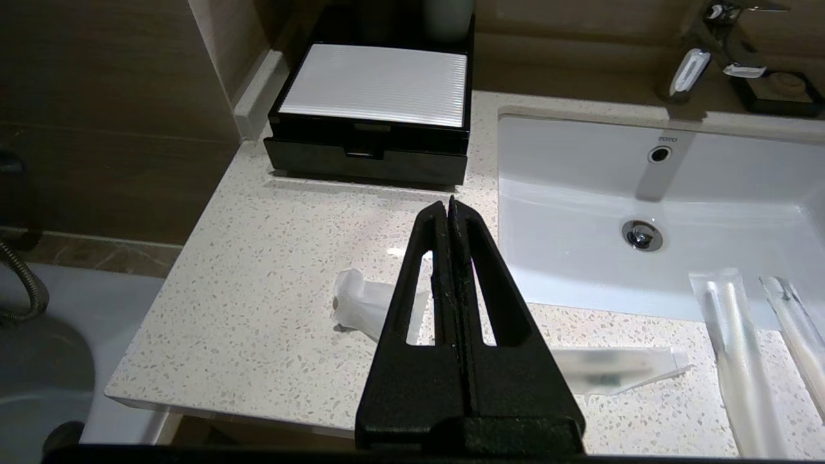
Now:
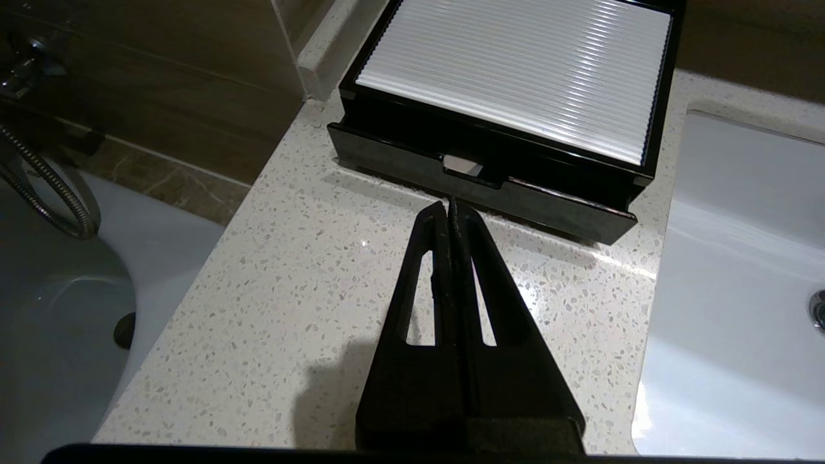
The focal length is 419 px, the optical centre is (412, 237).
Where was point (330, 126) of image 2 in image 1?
[266, 140]
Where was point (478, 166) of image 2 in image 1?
[368, 151]
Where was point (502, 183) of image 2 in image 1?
[384, 153]
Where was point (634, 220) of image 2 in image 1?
[467, 158]
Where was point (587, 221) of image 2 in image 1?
[442, 167]
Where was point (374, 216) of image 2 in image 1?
[305, 201]
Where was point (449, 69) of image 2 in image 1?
[338, 97]
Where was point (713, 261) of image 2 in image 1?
[555, 215]
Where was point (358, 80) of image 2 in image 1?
[280, 110]
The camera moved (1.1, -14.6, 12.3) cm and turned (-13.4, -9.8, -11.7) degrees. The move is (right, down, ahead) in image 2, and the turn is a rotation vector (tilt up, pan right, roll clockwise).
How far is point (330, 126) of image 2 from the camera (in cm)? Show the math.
In image 1: (266, 140)
Lens distortion: small
Corrected for the turn = (266, 140) rotated by (13.4, 9.8, 11.7) degrees = (366, 13)
Shift in y = 13 - 126 = -113 px
Pixels from centre = 13 - 237 = -224 px
Depth = (focal length * move down - pixels from centre * move ahead) / shift = (419 * (-14.6) - (-224) * 12.3) / (-113) = (-6117.4 - (-2755.2)) / (-113) = -3362.2 / (-113) = 29.8 cm
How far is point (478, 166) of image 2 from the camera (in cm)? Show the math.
In image 1: (368, 151)
Lens distortion: small
Corrected for the turn = (368, 151) rotated by (13.4, 9.8, 11.7) degrees = (470, 42)
Shift in y = 42 - 166 = -124 px
Pixels from centre = 42 - 237 = -195 px
Depth = (focal length * move down - pixels from centre * move ahead) / shift = (419 * (-14.6) - (-195) * 12.3) / (-124) = (-6117.4 - (-2398.5)) / (-124) = -3718.9 / (-124) = 30.0 cm
